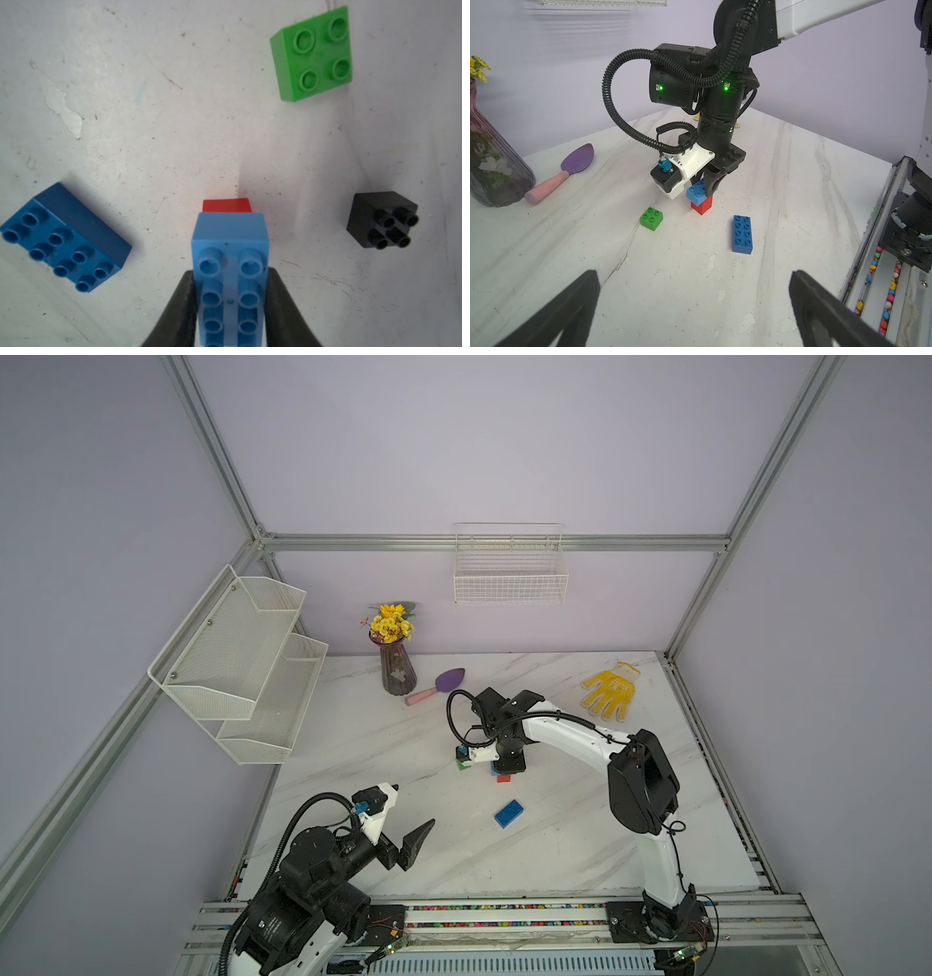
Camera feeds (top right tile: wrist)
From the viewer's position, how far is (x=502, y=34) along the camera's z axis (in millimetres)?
410

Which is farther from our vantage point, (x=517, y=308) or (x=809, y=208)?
(x=809, y=208)

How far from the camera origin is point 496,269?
1.008 ft

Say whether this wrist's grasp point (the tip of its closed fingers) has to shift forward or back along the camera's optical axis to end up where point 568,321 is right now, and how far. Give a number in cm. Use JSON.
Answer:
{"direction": "back", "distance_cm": 2.4}

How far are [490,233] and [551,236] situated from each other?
11.3cm

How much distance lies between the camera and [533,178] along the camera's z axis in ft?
1.447

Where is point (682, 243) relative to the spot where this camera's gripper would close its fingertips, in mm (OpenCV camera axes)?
(-34, 72, 266)

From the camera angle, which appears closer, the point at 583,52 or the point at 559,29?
the point at 559,29

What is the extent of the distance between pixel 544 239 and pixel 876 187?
2.501 feet

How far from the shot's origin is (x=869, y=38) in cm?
56.1

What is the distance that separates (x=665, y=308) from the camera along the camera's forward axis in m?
0.284

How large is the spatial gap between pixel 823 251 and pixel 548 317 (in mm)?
422

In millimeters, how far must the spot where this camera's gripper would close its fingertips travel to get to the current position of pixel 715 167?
228

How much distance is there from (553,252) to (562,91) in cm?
41.3

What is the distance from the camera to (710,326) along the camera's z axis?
271 mm

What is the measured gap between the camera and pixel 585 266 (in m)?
0.321

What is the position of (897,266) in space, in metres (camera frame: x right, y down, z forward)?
(0.355, 0.156, 0.356)

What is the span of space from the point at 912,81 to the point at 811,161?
1.086 feet

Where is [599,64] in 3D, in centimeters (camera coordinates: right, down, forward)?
(-29.9, -30.1, 56.6)

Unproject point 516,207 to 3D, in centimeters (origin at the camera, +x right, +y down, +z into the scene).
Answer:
(-38.2, 6.5, 39.7)

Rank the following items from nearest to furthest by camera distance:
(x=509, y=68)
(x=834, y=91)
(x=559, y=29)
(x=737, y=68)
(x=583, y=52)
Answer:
1. (x=737, y=68)
2. (x=509, y=68)
3. (x=559, y=29)
4. (x=583, y=52)
5. (x=834, y=91)

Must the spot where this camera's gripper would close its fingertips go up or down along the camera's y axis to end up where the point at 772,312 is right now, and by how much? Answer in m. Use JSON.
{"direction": "down", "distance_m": 0.142}

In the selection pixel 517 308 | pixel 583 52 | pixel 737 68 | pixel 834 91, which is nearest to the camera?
pixel 737 68

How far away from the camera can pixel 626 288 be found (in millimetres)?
300

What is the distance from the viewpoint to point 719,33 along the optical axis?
8.89 inches

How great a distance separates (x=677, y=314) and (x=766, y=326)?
0.417ft

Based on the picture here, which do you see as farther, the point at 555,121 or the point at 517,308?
the point at 555,121
